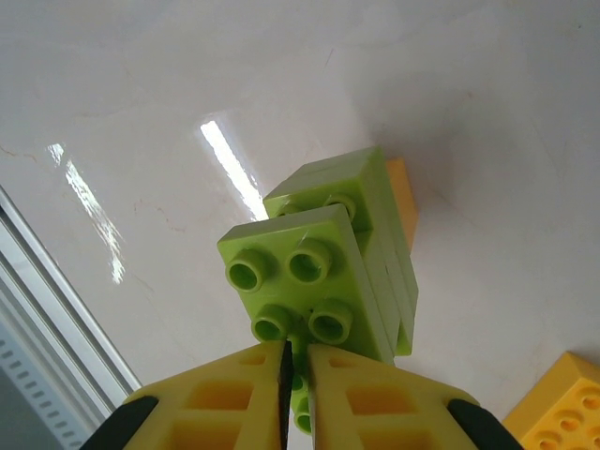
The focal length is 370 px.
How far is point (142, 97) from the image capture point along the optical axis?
0.202 meters

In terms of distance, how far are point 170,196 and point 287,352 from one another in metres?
0.158

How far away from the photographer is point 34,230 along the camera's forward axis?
25.7cm

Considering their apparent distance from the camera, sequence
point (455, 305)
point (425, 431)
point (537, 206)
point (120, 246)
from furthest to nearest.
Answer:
point (120, 246), point (455, 305), point (537, 206), point (425, 431)

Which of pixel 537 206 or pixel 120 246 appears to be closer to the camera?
pixel 537 206

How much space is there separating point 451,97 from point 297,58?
73 mm

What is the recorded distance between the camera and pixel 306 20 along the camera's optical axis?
16.8 centimetres

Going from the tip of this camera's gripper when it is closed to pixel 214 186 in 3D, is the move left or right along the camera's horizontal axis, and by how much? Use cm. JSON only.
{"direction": "left", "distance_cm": 4.9}

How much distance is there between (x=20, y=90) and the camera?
8.76 inches

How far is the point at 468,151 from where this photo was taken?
16.7 centimetres

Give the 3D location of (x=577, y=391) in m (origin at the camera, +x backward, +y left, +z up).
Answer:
(-0.171, -0.131, -0.078)

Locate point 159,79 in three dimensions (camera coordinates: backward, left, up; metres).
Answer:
(-0.196, 0.074, 0.078)

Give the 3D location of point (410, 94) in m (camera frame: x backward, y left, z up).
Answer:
(-0.166, -0.051, 0.059)

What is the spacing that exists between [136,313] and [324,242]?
21.8 centimetres

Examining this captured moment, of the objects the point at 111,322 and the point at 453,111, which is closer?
the point at 453,111

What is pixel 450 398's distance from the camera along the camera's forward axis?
0.063m

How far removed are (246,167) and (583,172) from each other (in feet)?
0.516

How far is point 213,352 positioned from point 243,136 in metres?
0.147

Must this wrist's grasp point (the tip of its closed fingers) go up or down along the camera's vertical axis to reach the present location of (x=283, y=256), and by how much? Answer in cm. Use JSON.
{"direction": "up", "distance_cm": 2.6}

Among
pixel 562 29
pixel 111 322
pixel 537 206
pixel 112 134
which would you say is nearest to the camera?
pixel 562 29

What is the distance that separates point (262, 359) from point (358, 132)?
0.128 metres

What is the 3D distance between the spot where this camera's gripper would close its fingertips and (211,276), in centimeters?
14.5

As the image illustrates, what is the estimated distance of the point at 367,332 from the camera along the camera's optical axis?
90 millimetres

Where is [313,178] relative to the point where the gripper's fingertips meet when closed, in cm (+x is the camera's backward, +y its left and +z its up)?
(-1.8, -0.3, 4.8)

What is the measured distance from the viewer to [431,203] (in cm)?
17.9

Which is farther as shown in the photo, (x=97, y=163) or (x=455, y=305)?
(x=97, y=163)

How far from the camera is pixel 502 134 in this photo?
6.36 inches
